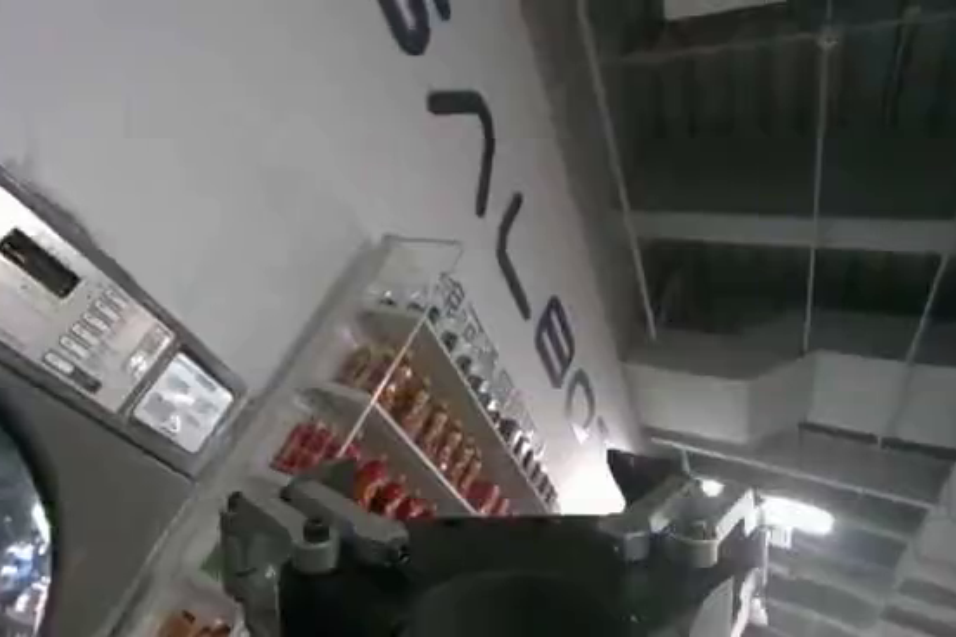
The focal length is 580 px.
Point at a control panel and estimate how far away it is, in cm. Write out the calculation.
Position in the image: (58, 295)
Opposite edges: (5, 344), (79, 252)
Apparent size = sqrt((79 - 5)**2 + (344 - 252)**2) = 118 px
Real size ~ 10.6 cm
Depth = focal length * real size / apparent size = 580 * 10.6 / 118 = 52.1 cm
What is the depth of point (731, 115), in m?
3.717
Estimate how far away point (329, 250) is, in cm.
197.9
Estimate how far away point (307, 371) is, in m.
1.905
